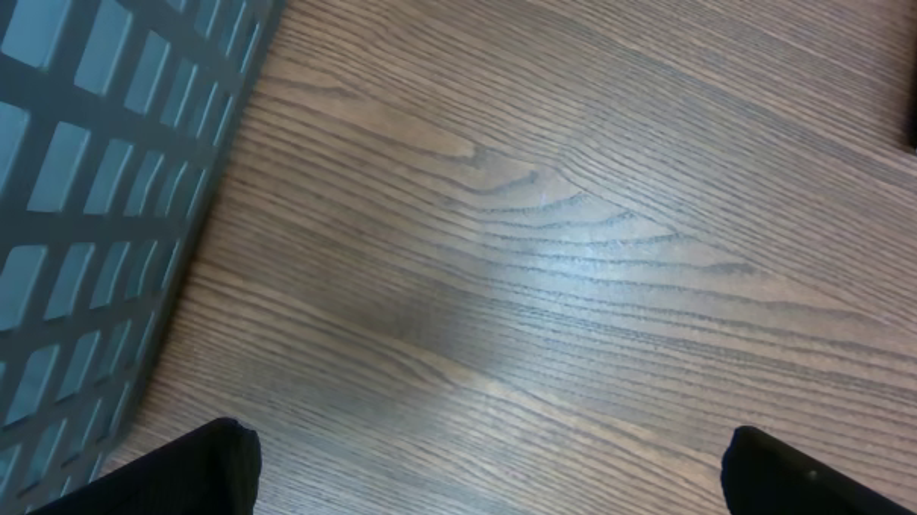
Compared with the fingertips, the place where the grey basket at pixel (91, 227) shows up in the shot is higher.
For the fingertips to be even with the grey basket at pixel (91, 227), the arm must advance 3.1in.
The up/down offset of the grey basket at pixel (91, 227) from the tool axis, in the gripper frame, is 0.6in up.
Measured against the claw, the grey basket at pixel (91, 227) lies left.
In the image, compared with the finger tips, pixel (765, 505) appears lower.
